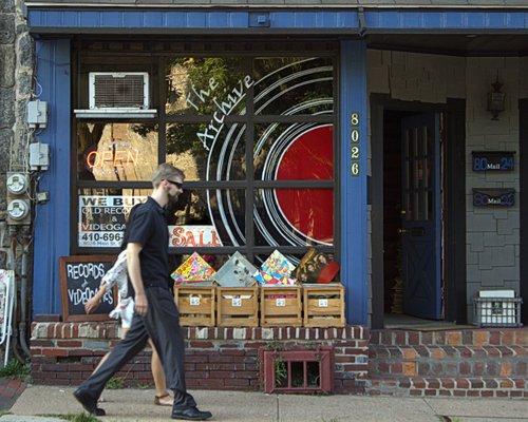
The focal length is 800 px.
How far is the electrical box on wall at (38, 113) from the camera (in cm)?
734.0
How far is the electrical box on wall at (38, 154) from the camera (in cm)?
733.6
